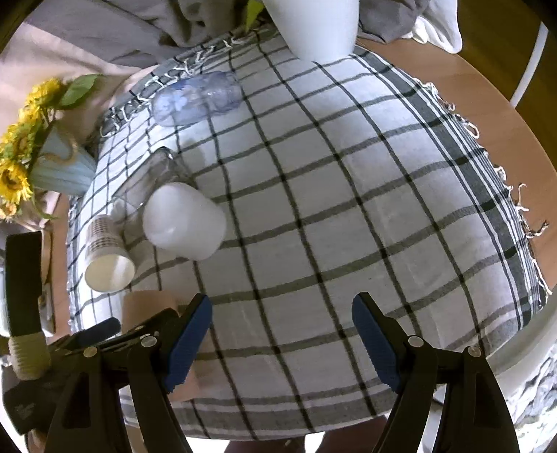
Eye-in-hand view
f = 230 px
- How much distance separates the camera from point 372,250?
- 18.2 centimetres
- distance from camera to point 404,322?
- 15.5 centimetres
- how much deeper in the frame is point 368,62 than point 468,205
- 8.6 centimetres
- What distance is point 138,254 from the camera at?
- 25.6 centimetres
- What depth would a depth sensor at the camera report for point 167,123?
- 28.6 centimetres
